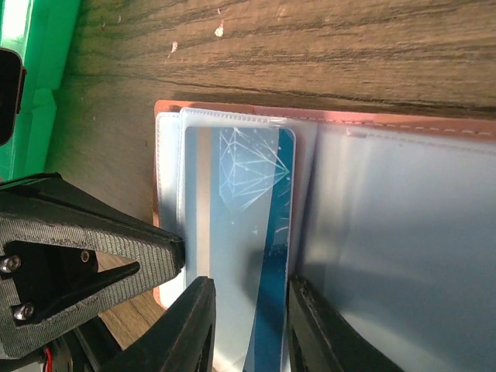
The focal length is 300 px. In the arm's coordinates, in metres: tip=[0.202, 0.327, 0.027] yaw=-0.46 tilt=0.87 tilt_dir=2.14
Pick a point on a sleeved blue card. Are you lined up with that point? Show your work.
Sleeved blue card: pixel (238, 178)
Spot straight below the gripper: (260, 291)
Gap right in the picture ~ -0.008 m
Gap up in the picture ~ 0.036 m
Picture right, in the arm's axes = (cos(yaw), sin(yaw)) = (cos(-0.46), sin(-0.46)) = (0.896, -0.444)
Picture up, in the arm's axes = (-sin(yaw), cos(yaw)) = (0.444, 0.896)
Move = gap right * picture right + gap up * picture up = -0.008 * (0.896, -0.444) + 0.036 * (0.444, 0.896) = (0.009, 0.036) m
Target = tip + move = (0.202, 0.327) + (0.009, 0.036) = (0.211, 0.363) m
Distance to move = sqrt(0.009**2 + 0.036**2) = 0.037 m
Lined up (within 0.02 m)? 0.037 >= 0.02, so no
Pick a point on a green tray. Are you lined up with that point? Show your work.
Green tray: pixel (36, 27)
Spot straight below the gripper: (260, 291)
Gap right in the picture ~ -0.182 m
Gap up in the picture ~ 0.140 m
Picture right, in the arm's axes = (cos(yaw), sin(yaw)) = (cos(-0.46), sin(-0.46)) = (0.896, -0.444)
Picture up, in the arm's axes = (-sin(yaw), cos(yaw)) = (0.444, 0.896)
Move = gap right * picture right + gap up * picture up = -0.182 * (0.896, -0.444) + 0.140 * (0.444, 0.896) = (-0.101, 0.206) m
Target = tip + move = (0.202, 0.327) + (-0.101, 0.206) = (0.101, 0.533) m
Distance to move = sqrt((-0.101)**2 + 0.206**2) = 0.229 m
Lined up (within 0.02 m)? 0.229 >= 0.02, so no
